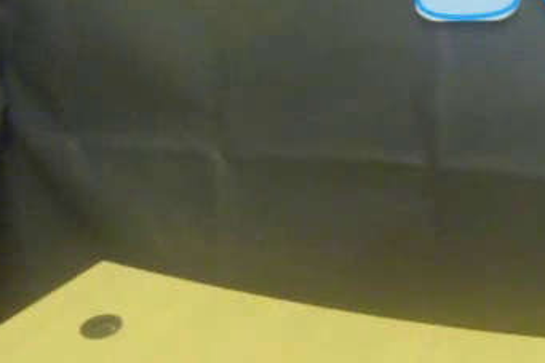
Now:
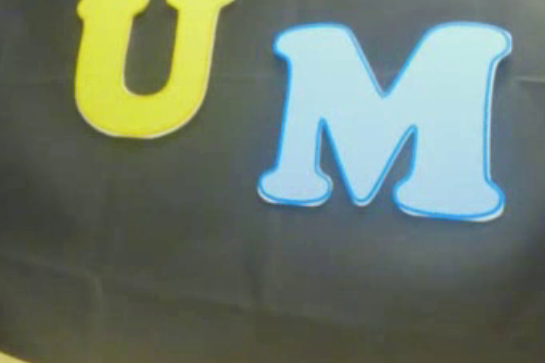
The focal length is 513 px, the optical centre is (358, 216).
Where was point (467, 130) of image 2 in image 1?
out of view
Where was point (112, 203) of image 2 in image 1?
[229, 59]
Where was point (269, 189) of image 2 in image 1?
[431, 4]
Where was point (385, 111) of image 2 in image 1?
out of view
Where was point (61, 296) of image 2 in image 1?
[179, 184]
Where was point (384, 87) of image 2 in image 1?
out of view
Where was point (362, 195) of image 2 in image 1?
out of view
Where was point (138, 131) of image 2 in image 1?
out of view
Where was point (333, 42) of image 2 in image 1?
out of view
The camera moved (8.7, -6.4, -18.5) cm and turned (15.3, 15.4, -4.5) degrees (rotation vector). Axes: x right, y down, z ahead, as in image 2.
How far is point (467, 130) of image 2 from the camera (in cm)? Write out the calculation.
In image 1: out of view, so can't triangulate
Estimated depth: about 70.1 cm
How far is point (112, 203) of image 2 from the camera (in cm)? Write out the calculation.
In image 1: (229, 59)
Lens distortion: too large to triangulate
Estimated depth: about 80.7 cm
